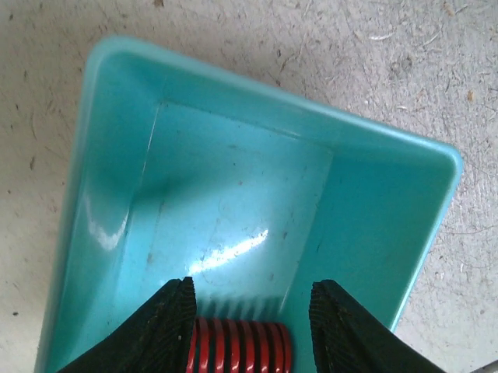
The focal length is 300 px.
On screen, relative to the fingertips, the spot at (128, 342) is lower.
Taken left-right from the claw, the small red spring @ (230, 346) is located 0.012 m left.
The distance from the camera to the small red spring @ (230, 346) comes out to 0.142 m.
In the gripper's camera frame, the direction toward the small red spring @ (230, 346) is down.
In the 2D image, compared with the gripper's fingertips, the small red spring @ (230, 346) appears lower.
